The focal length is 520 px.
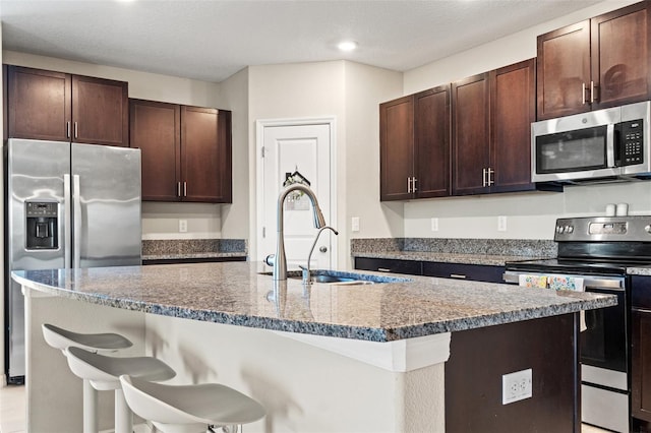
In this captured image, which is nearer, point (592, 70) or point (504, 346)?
point (504, 346)

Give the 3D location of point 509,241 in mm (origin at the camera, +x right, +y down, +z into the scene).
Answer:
(1413, 192, 3996)

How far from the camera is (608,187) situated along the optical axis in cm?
337

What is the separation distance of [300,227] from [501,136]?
1.85m

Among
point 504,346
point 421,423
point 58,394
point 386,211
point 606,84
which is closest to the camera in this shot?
point 421,423

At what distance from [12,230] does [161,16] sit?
5.94 ft

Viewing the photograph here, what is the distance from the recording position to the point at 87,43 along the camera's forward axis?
407 cm

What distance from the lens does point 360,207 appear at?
4617 millimetres

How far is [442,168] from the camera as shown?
13.7 ft

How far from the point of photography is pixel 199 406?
1479mm

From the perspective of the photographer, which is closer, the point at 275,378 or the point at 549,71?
the point at 275,378

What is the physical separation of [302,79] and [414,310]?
365 cm

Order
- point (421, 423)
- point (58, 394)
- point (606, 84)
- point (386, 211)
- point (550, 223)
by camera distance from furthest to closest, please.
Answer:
point (386, 211), point (550, 223), point (606, 84), point (58, 394), point (421, 423)

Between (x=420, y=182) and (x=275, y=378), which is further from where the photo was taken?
(x=420, y=182)

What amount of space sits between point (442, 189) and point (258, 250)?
1.69 metres

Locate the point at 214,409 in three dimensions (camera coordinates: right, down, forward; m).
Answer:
(-0.31, 0.54, 1.46)

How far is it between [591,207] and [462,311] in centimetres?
266

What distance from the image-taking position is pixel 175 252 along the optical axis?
4.99 metres

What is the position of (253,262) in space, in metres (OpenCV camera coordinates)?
(-0.42, 0.27, 3.05)

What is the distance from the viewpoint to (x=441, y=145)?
13.7 feet

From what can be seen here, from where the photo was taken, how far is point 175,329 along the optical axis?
236cm

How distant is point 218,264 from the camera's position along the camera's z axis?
2.88m

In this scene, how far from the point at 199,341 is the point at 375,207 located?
2.80 meters
